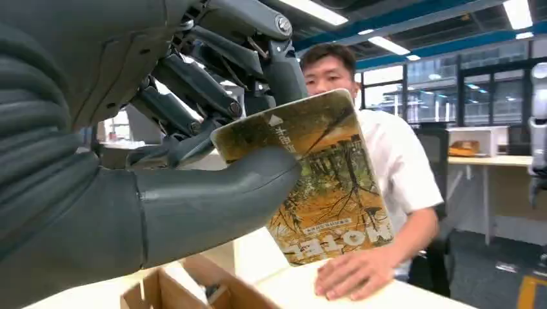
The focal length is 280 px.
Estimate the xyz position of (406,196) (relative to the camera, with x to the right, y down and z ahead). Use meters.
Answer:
(0.357, 0.108, 0.743)

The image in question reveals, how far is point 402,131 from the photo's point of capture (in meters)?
0.80

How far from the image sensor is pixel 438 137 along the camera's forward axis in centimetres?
111.6

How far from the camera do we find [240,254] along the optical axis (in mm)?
481

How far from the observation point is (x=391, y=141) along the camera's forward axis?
78.9 centimetres

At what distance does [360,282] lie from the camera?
46.5cm

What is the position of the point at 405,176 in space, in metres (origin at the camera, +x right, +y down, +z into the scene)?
(0.360, 0.054, 0.754)

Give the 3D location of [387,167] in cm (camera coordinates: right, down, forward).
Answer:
(32.9, 3.1, 79.2)

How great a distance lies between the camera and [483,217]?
2.45 meters

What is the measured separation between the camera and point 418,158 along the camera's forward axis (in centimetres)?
76.3

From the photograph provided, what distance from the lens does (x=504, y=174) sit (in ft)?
7.97

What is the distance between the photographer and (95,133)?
1.11 metres
